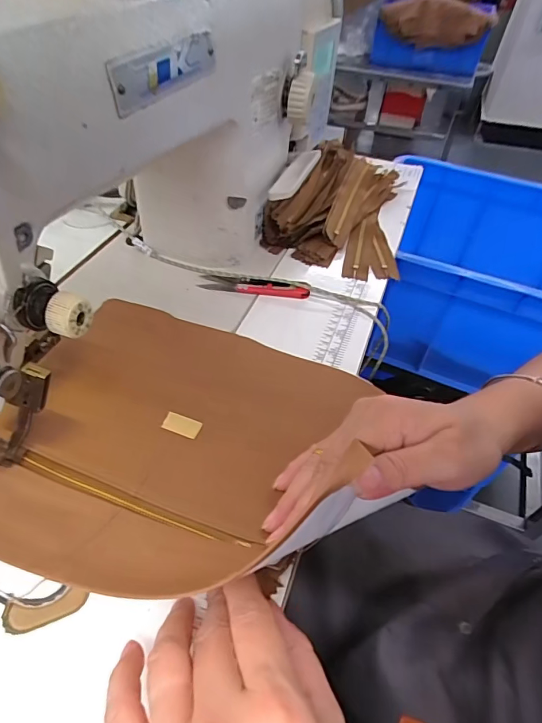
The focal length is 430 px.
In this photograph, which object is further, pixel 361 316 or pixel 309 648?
pixel 361 316

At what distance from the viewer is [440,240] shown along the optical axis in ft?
2.741

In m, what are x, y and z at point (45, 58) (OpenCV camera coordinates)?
(-0.096, -0.127, 0.188)

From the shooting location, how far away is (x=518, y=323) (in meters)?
0.597

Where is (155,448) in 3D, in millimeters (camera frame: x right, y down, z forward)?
(-80, 60, 290)

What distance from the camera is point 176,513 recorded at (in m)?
0.256

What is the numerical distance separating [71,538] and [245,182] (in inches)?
12.67

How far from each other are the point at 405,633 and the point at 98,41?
16.64 inches

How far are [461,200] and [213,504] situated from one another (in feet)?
2.570

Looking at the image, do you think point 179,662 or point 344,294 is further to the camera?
point 344,294

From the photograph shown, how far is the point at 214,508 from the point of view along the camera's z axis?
260 mm

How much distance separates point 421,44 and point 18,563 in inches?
96.19

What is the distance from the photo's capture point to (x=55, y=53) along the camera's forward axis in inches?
7.52

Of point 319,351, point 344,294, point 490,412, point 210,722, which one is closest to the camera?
point 210,722

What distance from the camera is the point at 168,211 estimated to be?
1.352ft

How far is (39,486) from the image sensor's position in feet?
0.857

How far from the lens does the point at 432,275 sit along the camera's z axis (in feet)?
1.985

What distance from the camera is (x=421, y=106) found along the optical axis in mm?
2371

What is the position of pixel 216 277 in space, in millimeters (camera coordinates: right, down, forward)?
(-55, -82, 435)

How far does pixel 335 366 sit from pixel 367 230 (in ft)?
0.730

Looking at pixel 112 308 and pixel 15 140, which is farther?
pixel 112 308

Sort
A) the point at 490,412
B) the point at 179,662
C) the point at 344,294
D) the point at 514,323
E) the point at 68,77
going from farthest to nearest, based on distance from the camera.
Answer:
the point at 514,323 > the point at 344,294 > the point at 490,412 > the point at 68,77 > the point at 179,662

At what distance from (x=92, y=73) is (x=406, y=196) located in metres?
0.458
